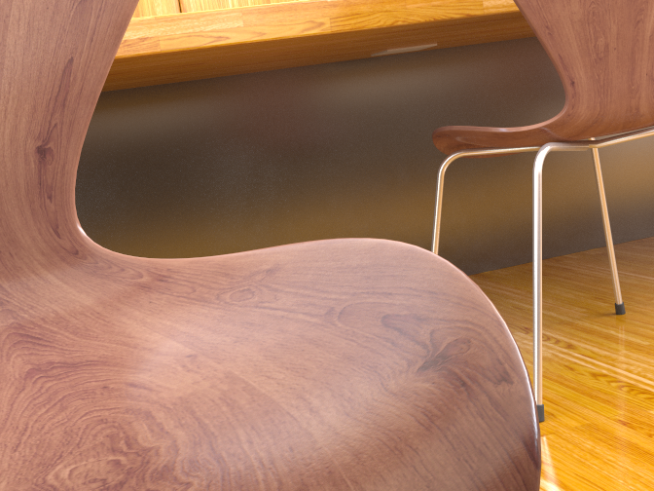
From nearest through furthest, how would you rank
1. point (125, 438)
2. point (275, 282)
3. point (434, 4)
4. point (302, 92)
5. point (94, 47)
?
point (125, 438)
point (275, 282)
point (94, 47)
point (434, 4)
point (302, 92)

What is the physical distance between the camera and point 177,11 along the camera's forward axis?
2.10 m

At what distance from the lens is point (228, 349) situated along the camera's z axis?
311mm

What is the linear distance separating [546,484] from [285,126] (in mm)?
1183

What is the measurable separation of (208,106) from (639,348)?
1035mm

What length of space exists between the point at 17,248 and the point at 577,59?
3.09 feet

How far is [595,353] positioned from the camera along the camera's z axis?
4.68ft

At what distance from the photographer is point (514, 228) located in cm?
219

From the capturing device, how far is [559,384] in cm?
130

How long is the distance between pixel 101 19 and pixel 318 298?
0.61ft

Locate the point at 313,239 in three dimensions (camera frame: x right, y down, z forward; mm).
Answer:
(-31, -14, 2023)

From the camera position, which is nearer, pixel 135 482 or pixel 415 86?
pixel 135 482

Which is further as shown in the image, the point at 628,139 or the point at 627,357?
the point at 627,357

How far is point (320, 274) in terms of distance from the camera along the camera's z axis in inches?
13.1

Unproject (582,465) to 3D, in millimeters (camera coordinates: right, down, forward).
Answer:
(304, 261, 1021)

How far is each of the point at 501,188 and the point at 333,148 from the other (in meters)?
0.46

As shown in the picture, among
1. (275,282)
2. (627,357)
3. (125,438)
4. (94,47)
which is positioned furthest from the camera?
(627,357)

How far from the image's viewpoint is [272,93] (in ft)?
6.42

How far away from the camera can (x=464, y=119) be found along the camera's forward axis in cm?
212

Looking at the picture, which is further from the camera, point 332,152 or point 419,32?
point 332,152

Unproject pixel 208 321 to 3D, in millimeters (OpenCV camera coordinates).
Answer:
(-48, 31, 350)

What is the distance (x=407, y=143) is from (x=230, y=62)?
2.17 ft

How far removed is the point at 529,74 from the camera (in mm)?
2162
